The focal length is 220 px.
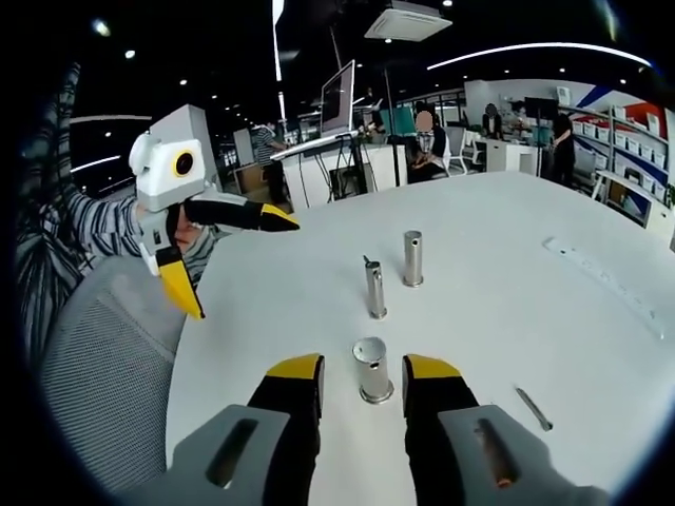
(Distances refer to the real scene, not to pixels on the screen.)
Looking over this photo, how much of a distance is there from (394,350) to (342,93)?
2.414 ft

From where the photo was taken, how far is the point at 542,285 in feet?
0.68

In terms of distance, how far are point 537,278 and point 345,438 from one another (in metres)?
0.28

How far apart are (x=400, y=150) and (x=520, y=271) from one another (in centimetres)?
205.3

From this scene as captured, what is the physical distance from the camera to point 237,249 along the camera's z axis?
430mm

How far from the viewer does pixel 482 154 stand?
2.94m

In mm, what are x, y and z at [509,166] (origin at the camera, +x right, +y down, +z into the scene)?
(2350, -1365, 2489)

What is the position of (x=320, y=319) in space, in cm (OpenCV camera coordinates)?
(-3.4, 6.7, 23.4)

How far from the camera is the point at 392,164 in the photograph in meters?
1.98

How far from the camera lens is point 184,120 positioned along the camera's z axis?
241.1cm

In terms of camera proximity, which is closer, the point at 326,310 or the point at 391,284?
the point at 326,310

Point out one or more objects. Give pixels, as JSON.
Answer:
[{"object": "loose cotter pin", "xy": [533, 409]}]

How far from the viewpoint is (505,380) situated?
13.1 cm

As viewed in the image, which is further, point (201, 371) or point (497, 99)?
point (497, 99)

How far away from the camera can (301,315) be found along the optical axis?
0.798 feet

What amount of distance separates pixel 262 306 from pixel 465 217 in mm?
391

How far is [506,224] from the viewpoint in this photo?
0.35 m

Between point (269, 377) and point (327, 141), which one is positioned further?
point (327, 141)
